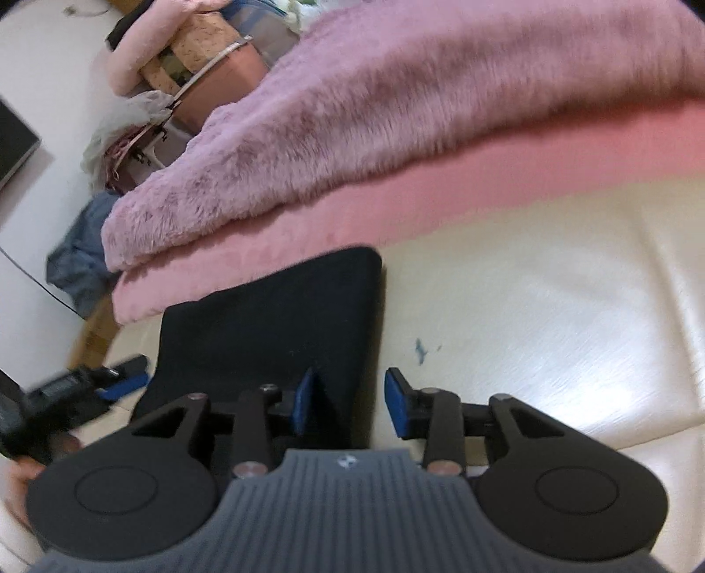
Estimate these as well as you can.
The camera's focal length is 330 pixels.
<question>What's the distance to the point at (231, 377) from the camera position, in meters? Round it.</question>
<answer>0.20 m</answer>
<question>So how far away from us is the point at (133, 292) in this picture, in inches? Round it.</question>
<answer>20 in</answer>
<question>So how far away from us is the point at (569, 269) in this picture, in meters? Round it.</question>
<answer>0.15 m</answer>
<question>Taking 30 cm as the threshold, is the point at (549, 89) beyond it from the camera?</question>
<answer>No</answer>
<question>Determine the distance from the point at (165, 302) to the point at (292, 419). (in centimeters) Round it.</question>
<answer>43 cm</answer>
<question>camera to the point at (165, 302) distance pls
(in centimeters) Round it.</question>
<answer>43 cm</answer>
